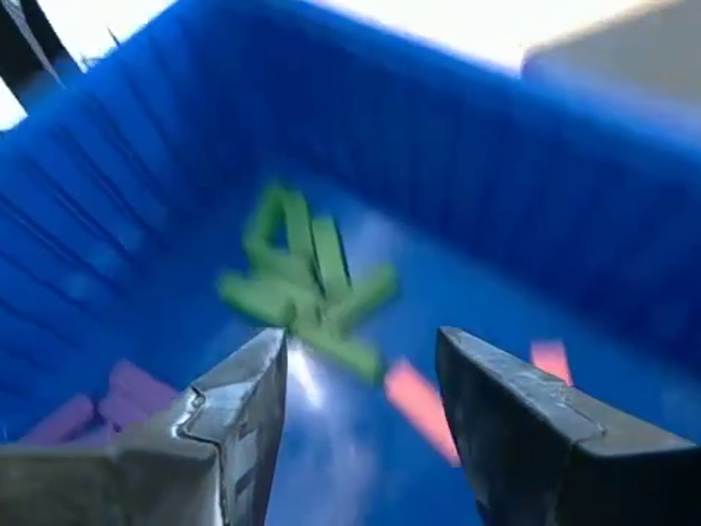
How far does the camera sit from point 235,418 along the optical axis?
0.064 meters

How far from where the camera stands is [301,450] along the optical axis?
0.381 meters

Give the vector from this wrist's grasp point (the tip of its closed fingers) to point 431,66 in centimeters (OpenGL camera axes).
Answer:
(4.7, 14.1, -18.7)

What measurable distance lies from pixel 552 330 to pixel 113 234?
389mm

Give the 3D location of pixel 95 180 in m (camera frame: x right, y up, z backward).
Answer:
(-0.207, 0.067, -0.369)

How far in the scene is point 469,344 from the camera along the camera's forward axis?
3.67 inches

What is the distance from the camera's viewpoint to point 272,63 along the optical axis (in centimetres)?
39.3

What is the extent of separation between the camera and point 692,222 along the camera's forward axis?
270 millimetres

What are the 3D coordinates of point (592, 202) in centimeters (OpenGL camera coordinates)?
(14.9, 3.8, -30.2)

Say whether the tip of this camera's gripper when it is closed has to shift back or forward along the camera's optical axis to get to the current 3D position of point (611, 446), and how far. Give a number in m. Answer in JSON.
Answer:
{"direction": "back", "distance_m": 0.052}

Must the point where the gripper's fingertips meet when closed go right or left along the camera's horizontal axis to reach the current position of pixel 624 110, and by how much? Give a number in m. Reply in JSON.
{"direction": "right", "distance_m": 0.138}

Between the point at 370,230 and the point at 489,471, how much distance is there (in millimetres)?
388

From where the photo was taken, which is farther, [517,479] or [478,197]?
[478,197]

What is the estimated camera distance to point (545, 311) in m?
0.404

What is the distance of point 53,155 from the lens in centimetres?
33.1

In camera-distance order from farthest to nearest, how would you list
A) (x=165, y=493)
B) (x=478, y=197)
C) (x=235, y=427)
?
1. (x=478, y=197)
2. (x=235, y=427)
3. (x=165, y=493)

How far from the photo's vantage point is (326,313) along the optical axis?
423 mm

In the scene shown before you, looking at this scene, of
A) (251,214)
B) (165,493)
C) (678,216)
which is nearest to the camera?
(165,493)

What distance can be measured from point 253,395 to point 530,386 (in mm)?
43

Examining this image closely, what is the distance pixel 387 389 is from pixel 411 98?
22.9cm

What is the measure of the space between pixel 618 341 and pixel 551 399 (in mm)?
361

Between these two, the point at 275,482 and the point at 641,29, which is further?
the point at 641,29

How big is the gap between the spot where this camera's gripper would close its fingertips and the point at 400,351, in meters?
0.305

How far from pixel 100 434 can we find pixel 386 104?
367mm

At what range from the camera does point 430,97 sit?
1.042ft

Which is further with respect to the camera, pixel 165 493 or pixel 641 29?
pixel 641 29

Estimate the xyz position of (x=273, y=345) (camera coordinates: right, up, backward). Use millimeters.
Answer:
(-15, -16, -92)
